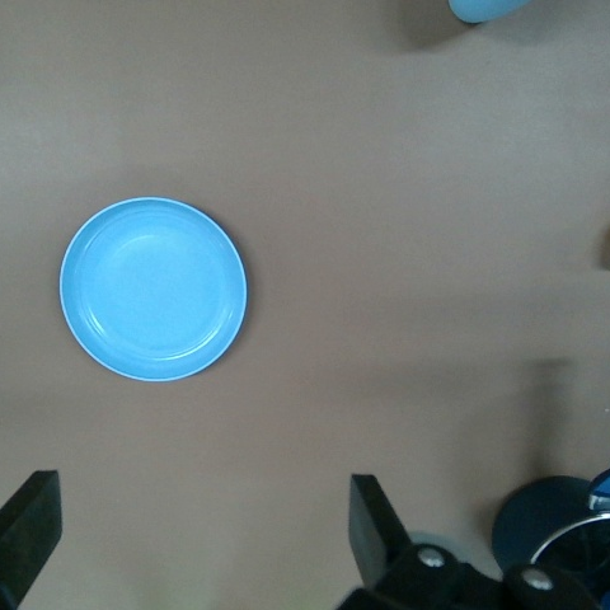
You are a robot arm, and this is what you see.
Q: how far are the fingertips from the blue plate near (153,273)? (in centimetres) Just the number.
39.6

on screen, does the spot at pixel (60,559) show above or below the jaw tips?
below

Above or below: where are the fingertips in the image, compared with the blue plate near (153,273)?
below

